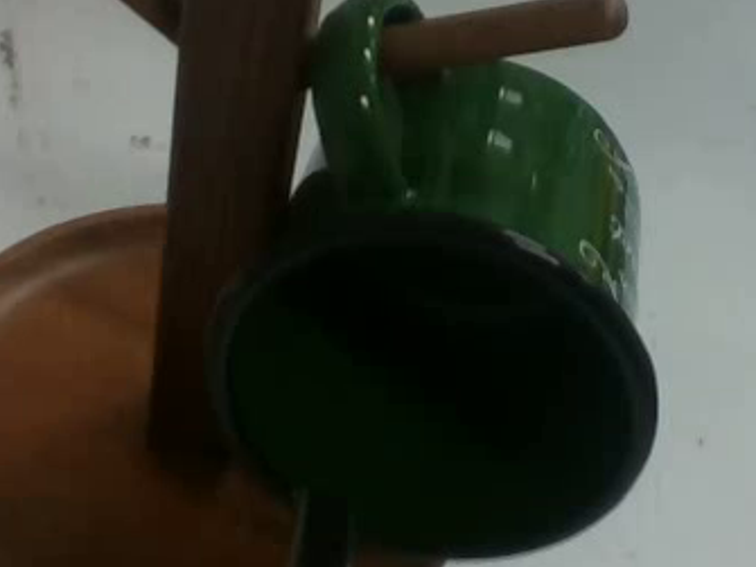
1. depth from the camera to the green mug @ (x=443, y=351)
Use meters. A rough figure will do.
0.33 meters
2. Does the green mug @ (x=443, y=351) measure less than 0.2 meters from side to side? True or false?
True
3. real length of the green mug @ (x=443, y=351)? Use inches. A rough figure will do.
4 inches
